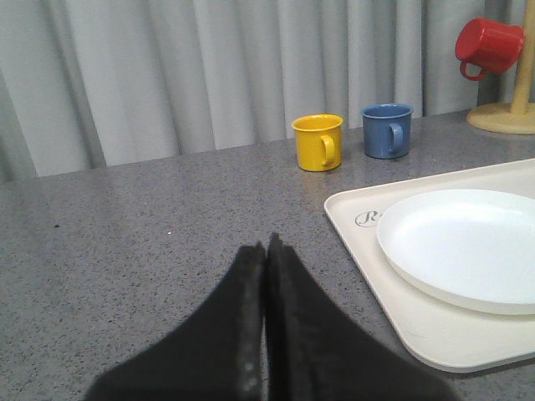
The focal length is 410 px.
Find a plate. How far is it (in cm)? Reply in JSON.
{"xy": [461, 244], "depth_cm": 40.9}
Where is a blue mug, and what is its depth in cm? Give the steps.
Position in the image: (387, 121)
Endpoints: (364, 131), (410, 131)
Span in pixels = 410 - 364 = 46 px
Physical span ≈ 6.7 cm
Depth = focal length × physical span / span in pixels = 410 × 6.7 / 46 = 59.7 cm
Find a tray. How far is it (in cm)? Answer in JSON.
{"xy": [454, 338], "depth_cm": 30.7}
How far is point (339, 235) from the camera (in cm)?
43.7
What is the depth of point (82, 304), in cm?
39.6
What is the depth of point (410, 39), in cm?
74.7
